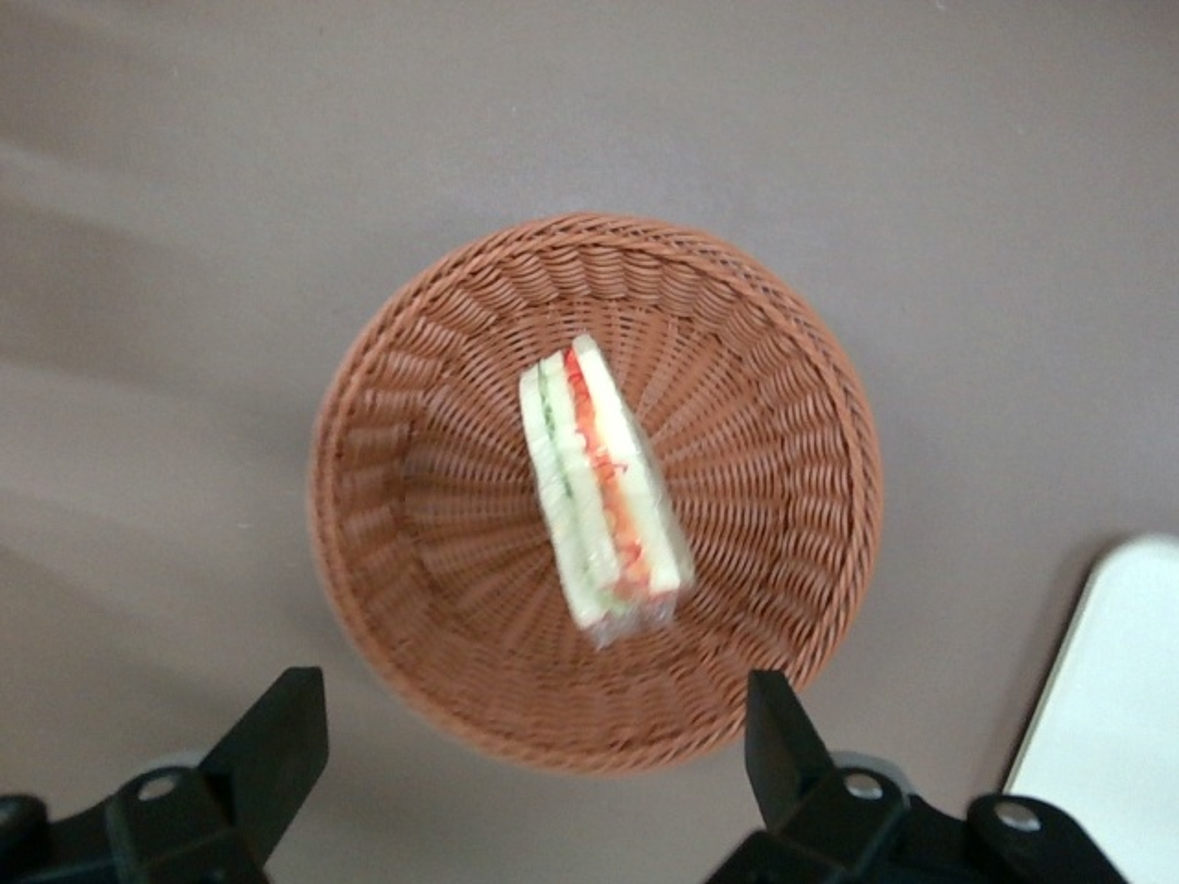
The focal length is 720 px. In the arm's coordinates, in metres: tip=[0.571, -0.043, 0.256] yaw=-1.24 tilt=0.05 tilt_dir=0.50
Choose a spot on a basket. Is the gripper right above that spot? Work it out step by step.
Basket: at (743, 391)
Where the gripper would land: (567, 535)
Gap right in the picture ≈ 0.093 m
Gap up in the picture ≈ 0.057 m
Picture right, in the arm's axes = (cos(yaw), sin(yaw)) = (cos(-1.24), sin(-1.24)) = (0.325, -0.946)
Picture up, in the arm's axes = (-sin(yaw), cos(yaw)) = (0.946, 0.325)
Move = gap right × picture right + gap up × picture up = 0.093 × (0.325, -0.946) + 0.057 × (0.946, 0.325) = (0.084, -0.069) m
Target = tip + move = (0.571, -0.043) + (0.084, -0.069) = (0.655, -0.112) m
Distance to move = √(0.084² + (-0.069)²) = 0.109 m
Lined up (within 0.02 m)? 0.109 ≥ 0.02, so no
